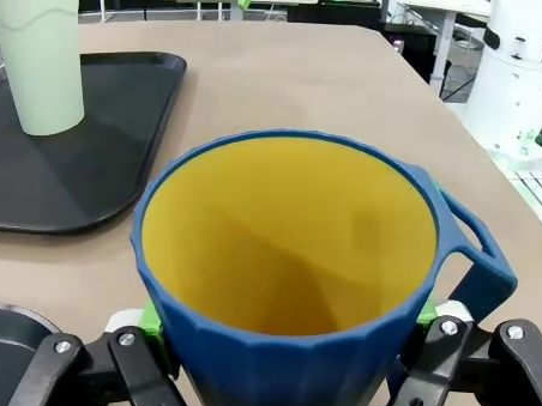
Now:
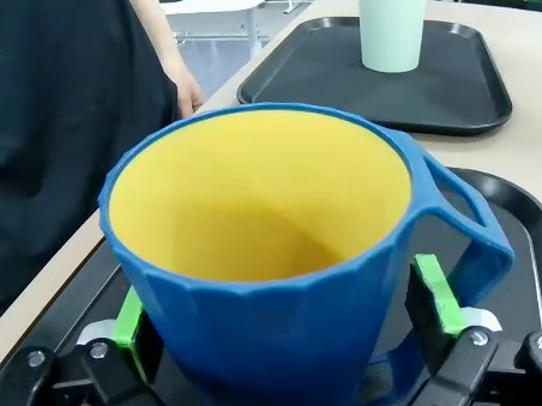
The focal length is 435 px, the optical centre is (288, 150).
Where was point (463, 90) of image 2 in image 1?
[111, 156]
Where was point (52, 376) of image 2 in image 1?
on the gripper
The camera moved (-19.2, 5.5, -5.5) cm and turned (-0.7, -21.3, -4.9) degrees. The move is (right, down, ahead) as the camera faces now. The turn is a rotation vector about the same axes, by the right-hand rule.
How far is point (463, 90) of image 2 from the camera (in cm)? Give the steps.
Match in image 1: (111, 156)
Lens distortion: too large to triangulate
Estimated depth ≈ 41.8 cm
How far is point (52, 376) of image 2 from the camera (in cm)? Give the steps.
Match in image 1: it moves with the camera, so can't triangulate
Estimated depth ≈ 8.0 cm
